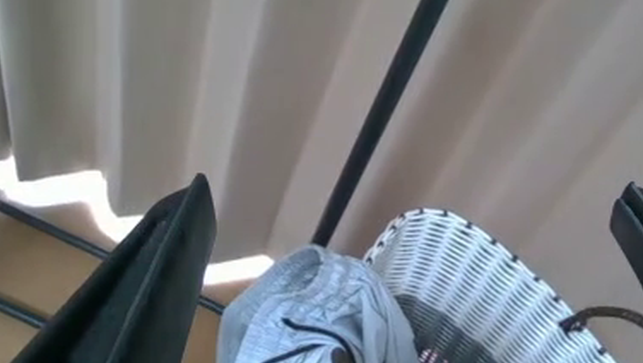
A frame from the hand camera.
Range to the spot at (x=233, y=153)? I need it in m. ~0.919 m
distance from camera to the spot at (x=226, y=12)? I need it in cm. ~75.1 cm
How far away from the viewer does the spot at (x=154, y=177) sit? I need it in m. ~0.977 m
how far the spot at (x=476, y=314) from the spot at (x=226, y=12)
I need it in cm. ~50.6 cm
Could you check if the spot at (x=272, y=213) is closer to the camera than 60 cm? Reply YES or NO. NO
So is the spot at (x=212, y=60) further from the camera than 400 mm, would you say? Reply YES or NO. YES
